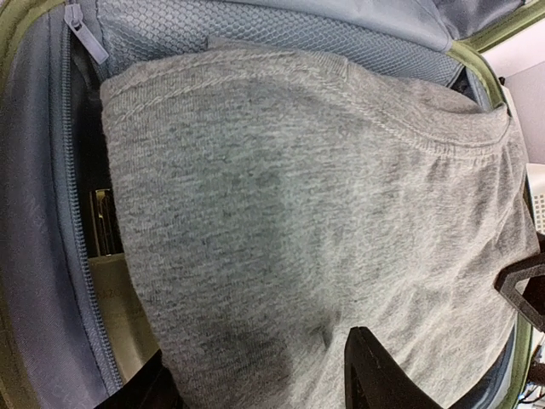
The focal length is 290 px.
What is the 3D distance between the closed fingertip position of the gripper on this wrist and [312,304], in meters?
0.026

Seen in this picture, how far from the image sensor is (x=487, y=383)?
207 mm

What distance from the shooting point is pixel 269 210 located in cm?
8.1

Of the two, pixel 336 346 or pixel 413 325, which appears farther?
pixel 413 325

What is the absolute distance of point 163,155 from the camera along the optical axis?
0.071 m

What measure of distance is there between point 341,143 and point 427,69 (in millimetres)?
208

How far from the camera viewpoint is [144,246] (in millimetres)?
68

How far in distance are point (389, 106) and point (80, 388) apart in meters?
0.169

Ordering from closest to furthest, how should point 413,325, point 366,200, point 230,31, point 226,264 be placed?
point 226,264, point 366,200, point 413,325, point 230,31

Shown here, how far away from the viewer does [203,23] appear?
0.131m

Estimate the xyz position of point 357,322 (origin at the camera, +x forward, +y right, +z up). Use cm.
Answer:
(9.9, 3.5, -4.6)

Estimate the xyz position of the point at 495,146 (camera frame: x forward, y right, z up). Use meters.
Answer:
(0.132, 0.137, 0.031)

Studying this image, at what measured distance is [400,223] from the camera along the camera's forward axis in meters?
0.106

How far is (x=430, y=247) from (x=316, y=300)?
6.8 cm

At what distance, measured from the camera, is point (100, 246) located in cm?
14.5

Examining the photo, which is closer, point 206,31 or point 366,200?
point 366,200

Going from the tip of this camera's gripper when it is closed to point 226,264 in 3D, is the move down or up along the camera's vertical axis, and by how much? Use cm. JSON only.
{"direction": "up", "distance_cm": 3.6}

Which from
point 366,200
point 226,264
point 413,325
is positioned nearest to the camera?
point 226,264

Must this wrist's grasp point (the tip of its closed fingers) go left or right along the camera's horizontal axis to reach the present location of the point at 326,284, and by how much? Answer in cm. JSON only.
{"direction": "right", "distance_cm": 2.0}

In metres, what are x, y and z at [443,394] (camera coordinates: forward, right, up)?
(0.132, 0.115, -0.126)

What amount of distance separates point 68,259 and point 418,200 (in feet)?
0.470

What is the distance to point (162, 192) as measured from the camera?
7.1cm

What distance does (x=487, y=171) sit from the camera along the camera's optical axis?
0.128 metres

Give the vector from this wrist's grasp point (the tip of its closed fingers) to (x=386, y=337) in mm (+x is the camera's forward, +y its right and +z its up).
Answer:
(16, 54, -8)

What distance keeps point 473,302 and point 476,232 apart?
5.7 cm

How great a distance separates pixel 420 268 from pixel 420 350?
0.054 meters

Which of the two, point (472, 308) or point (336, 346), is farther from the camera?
point (472, 308)
